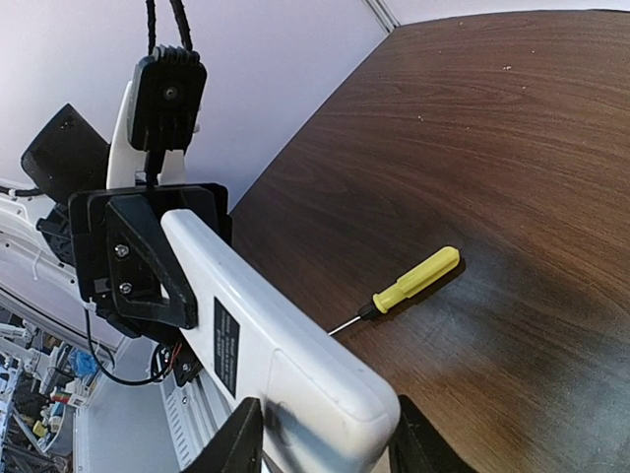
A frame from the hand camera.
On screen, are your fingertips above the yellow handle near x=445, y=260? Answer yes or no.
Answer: No.
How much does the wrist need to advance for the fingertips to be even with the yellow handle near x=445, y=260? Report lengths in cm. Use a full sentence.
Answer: The approach depth from the fingertips to the yellow handle is about 16.7 cm.
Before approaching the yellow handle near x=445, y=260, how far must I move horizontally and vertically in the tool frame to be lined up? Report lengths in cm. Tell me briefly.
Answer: Move 10.0 cm to the right and 3.6 cm down.
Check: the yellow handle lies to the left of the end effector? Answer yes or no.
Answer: No
